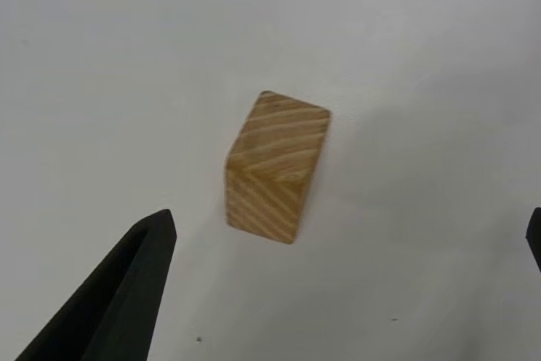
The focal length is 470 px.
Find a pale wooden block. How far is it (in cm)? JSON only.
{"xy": [273, 156], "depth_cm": 14.2}
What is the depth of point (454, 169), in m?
0.158
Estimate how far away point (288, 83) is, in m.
0.156
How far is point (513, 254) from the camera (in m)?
0.163
